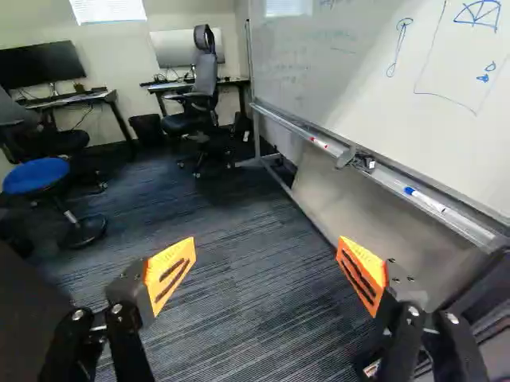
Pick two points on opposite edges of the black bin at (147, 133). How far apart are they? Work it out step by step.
Physical size ~ 41.6 cm
Endpoints: (143, 115), (150, 146)
Apparent size = sqrt((150 - 143)**2 + (146 - 115)**2) = 32 px
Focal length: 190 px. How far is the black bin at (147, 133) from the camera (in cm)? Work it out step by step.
Depth = focal length * physical size / apparent size = 190 * 41.6 / 32 = 247.0 cm
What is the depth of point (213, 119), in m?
1.78
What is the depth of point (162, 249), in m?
1.26
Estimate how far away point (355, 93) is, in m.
0.73
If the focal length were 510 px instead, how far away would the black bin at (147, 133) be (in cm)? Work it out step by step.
Depth = focal length * physical size / apparent size = 510 * 41.6 / 32 = 663.0 cm
